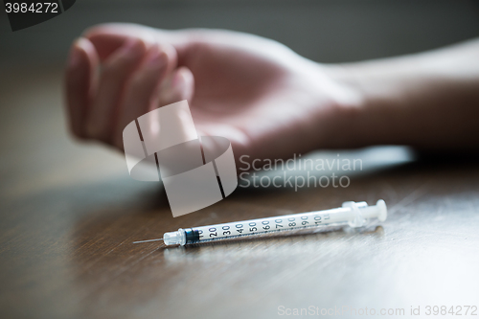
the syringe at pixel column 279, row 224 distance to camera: 287 mm
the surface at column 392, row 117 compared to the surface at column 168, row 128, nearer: The surface at column 168, row 128
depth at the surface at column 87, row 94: 356 mm
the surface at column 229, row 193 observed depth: 340 mm
